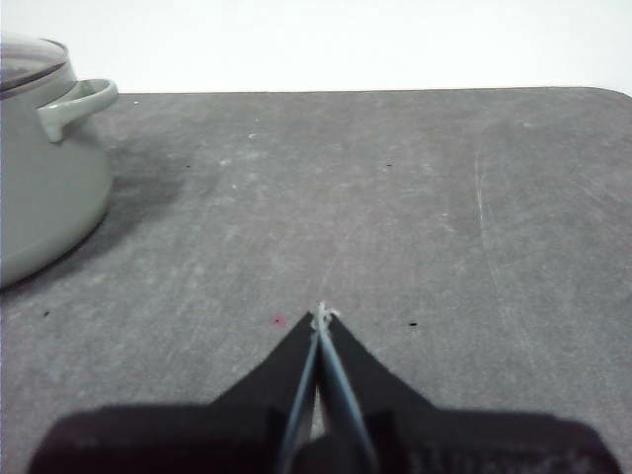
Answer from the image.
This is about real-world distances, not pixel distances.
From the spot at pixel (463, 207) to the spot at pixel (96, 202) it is 32.1 cm.
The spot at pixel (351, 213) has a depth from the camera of 41.3 cm.
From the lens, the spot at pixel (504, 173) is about 47.1 cm away.
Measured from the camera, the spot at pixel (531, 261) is 34.5 cm away.
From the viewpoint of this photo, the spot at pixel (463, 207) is 41.5 cm away.
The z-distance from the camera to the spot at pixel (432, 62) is 70.3 cm.
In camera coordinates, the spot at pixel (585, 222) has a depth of 38.8 cm.
